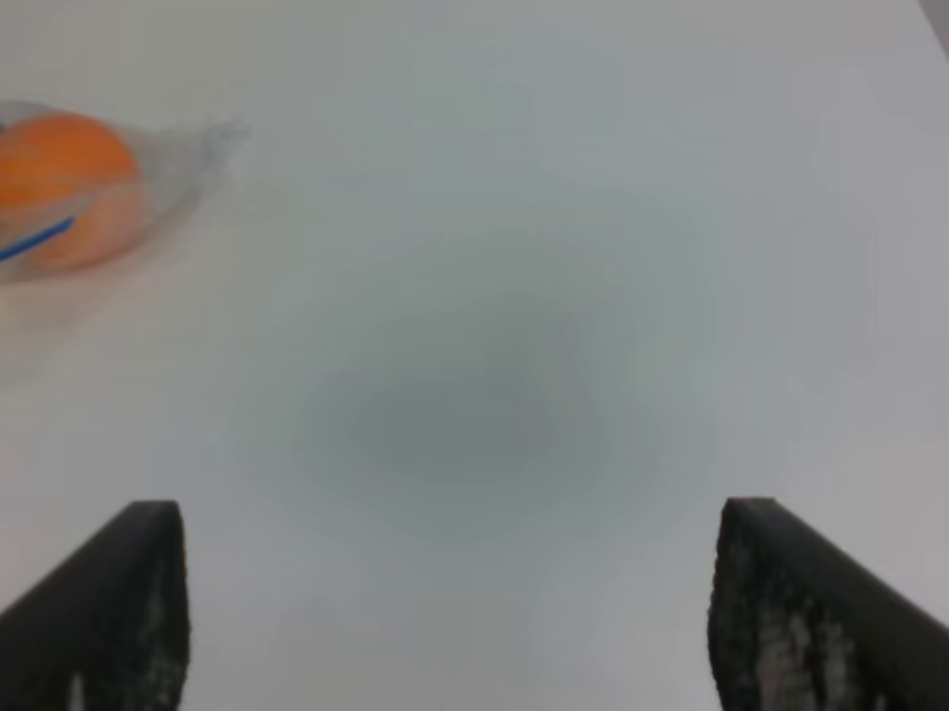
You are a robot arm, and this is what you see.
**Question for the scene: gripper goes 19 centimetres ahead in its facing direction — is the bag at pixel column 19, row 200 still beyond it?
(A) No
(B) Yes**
B

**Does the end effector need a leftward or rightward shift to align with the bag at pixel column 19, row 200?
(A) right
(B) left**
B

